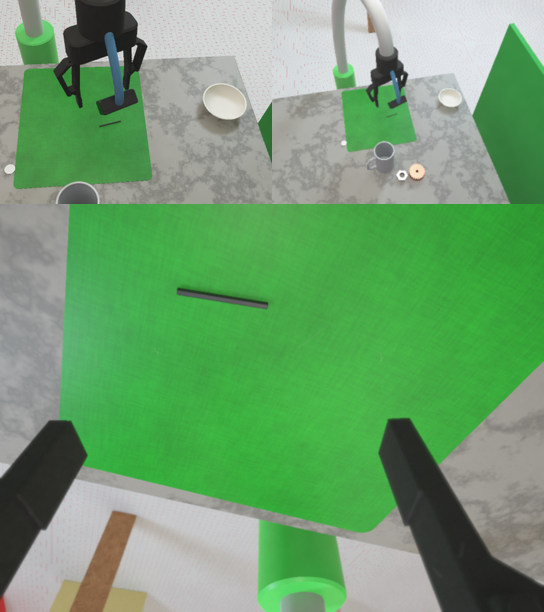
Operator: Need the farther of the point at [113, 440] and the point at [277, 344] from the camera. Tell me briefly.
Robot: The point at [113, 440] is more distant.
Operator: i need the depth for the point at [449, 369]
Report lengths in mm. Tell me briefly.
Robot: Somewhere near 200 mm.
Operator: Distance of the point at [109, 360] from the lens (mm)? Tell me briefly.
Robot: It's 193 mm away.
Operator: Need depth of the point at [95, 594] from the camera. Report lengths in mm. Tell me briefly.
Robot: 1305 mm or so.
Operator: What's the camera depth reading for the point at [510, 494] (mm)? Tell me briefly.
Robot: The point at [510, 494] sits about 272 mm away.
